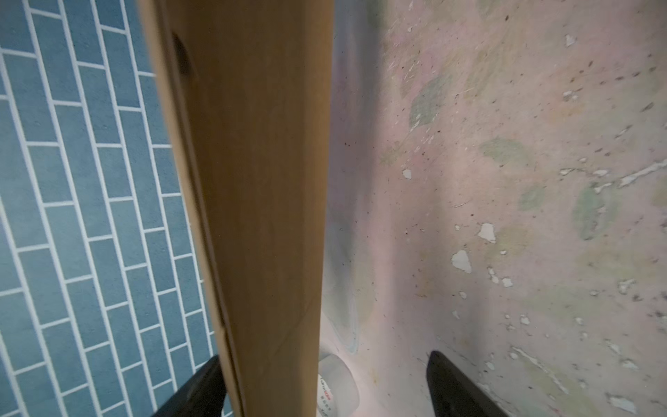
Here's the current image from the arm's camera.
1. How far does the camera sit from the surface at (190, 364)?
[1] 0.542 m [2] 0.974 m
[1]
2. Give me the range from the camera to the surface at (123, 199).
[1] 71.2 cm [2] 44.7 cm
[2]
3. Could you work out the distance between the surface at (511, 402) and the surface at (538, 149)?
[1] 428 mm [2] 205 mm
[2]
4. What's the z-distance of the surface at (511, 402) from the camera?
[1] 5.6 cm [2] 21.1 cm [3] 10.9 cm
[2]
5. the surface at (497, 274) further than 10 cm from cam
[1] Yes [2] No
[1]
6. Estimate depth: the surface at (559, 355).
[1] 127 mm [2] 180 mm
[2]
